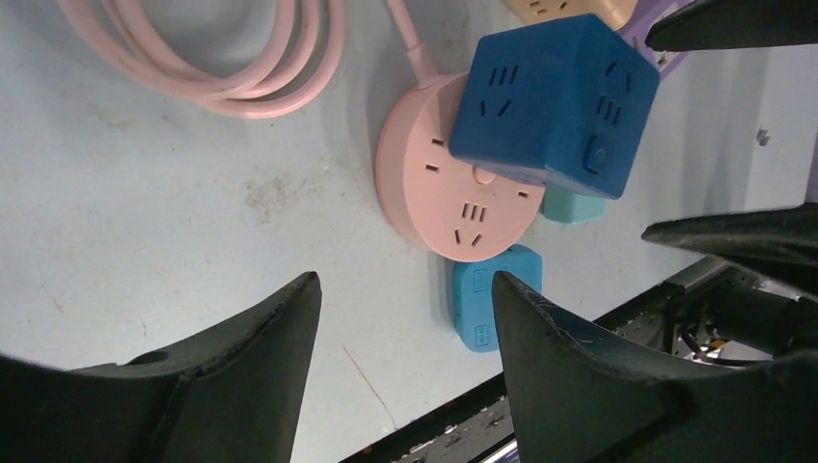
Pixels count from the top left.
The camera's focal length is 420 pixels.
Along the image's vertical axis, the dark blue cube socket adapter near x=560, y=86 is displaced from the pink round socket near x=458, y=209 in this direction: up.
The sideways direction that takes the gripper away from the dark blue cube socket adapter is left.
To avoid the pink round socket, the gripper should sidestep left.
